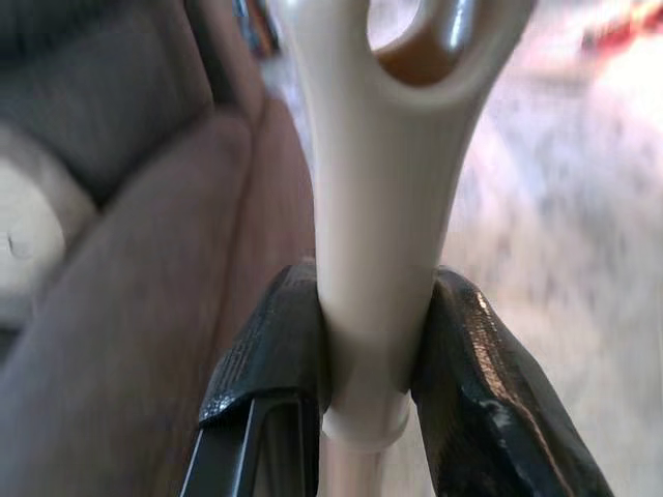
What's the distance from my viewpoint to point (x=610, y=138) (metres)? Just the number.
1.025
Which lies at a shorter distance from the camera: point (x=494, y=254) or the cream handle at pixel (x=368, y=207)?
cream handle at pixel (x=368, y=207)
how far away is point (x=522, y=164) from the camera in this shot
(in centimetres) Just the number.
106.9
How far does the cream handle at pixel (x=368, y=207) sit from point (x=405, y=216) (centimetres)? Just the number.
0.6
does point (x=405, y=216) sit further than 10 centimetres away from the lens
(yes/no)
No.
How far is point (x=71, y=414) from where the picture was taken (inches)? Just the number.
12.6
